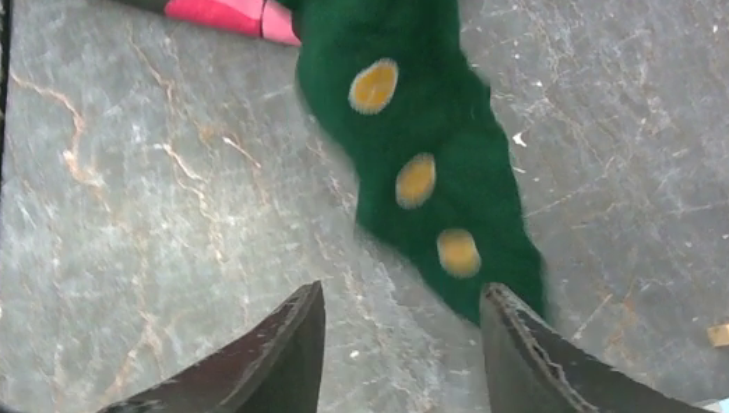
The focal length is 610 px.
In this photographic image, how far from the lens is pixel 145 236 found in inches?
15.97

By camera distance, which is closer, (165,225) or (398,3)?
(398,3)

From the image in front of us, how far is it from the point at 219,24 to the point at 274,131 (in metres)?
0.084

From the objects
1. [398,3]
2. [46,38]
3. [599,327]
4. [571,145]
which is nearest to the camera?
[398,3]

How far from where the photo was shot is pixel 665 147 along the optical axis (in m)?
0.413

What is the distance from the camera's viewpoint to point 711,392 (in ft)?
1.197

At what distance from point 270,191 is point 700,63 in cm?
32.5

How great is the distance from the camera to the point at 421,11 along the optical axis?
18.4 centimetres

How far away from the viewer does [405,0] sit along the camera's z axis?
181mm

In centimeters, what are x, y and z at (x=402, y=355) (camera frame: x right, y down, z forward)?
(2.5, 9.4, 37.8)

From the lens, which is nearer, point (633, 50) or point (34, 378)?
point (34, 378)

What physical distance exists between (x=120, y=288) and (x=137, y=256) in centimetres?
2.3

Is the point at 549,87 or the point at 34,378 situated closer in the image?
the point at 34,378

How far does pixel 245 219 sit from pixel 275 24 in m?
0.134

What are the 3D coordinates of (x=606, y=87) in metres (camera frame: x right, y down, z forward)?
(0.175, -0.086, 0.427)

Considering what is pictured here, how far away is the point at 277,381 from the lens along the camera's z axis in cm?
9.6

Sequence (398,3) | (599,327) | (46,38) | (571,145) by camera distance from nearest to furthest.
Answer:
(398,3) < (599,327) < (571,145) < (46,38)

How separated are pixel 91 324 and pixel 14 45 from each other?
21.1cm

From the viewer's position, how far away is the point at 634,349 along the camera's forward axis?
37.4cm

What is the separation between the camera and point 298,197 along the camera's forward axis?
1.345ft

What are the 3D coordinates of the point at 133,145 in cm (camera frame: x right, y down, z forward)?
(-15.6, -4.1, 42.4)

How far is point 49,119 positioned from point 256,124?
0.464 ft

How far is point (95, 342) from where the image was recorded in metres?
0.387
